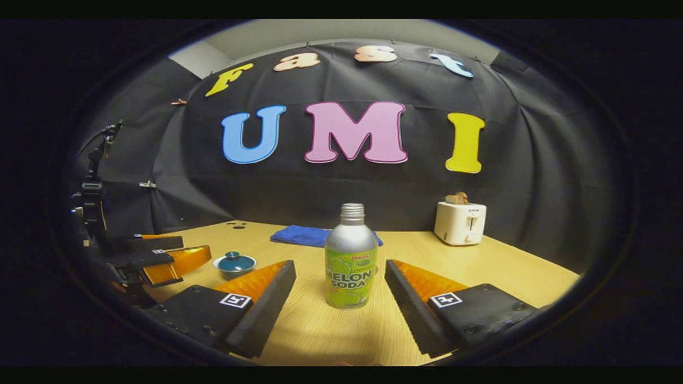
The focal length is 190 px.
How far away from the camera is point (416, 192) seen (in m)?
0.652

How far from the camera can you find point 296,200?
703mm

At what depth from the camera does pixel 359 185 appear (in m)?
0.667

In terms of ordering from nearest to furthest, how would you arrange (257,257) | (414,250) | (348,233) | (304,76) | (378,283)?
1. (348,233)
2. (378,283)
3. (257,257)
4. (414,250)
5. (304,76)

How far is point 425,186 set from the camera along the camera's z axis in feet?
2.111

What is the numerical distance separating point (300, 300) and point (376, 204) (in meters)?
0.507

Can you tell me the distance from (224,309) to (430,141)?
0.731 metres

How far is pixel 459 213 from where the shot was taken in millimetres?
470

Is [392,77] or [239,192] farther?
[239,192]

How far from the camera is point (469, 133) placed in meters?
0.559

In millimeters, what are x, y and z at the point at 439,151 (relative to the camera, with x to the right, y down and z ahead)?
(379, -182, 603)

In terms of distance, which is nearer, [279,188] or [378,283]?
[378,283]

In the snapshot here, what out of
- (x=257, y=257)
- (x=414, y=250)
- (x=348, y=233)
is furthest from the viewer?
(x=414, y=250)

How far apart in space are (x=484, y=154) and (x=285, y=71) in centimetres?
95.8

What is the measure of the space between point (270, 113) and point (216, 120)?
264mm

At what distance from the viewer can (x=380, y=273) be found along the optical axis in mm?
355

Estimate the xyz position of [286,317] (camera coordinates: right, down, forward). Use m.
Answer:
(-0.080, 0.205, 0.189)

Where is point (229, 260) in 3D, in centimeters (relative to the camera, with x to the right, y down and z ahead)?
(-21.9, 14.8, 27.6)

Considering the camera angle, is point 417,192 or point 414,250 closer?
point 414,250

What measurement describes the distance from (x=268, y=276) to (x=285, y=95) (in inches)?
29.67

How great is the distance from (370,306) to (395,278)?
0.584 feet

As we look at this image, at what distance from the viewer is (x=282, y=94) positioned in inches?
24.32

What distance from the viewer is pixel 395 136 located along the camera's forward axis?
61.1cm
